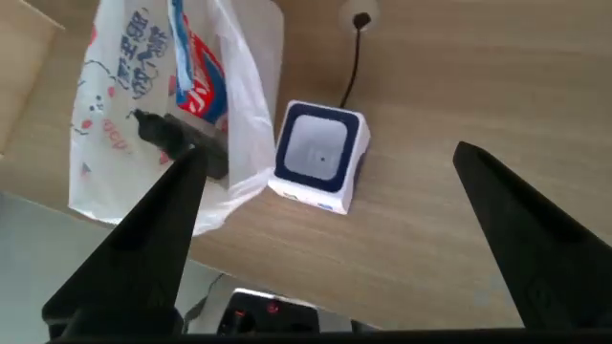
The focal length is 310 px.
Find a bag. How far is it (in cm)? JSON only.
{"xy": [217, 95], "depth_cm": 39.4}
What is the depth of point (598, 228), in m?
0.321
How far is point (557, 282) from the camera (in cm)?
7.5
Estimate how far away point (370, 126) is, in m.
0.407
